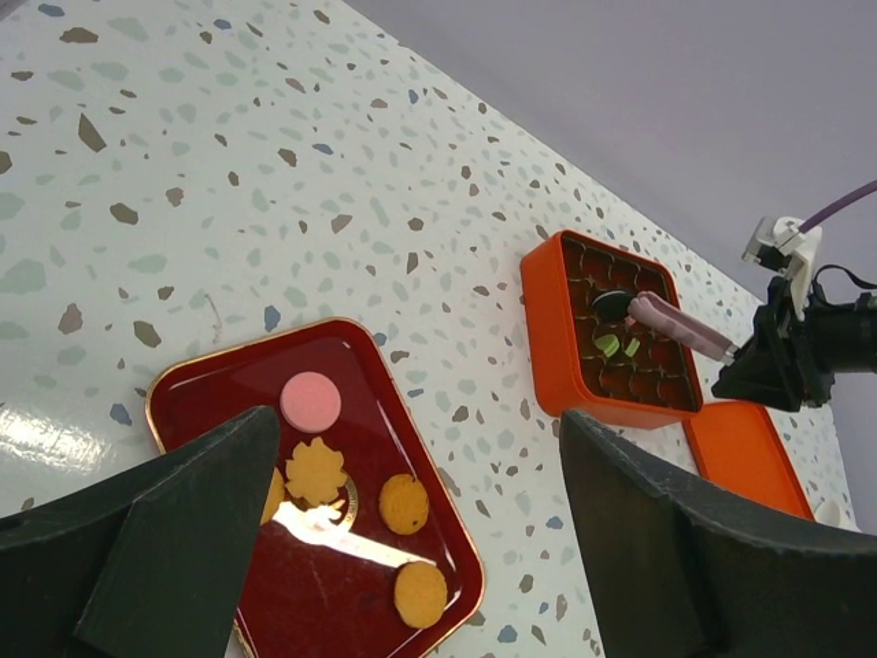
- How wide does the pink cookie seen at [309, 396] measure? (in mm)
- Maybe 43 mm.
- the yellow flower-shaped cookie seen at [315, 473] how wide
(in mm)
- My estimate is 37 mm.
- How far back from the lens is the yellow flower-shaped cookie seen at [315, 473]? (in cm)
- It's roughly 36.0 cm from the lens.
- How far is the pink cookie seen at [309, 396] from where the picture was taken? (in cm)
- About 38.6 cm.
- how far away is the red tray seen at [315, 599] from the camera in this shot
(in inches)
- The camera is 13.4 in from the red tray seen at [315, 599].
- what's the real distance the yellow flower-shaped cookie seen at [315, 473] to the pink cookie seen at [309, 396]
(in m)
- About 0.056 m apart.
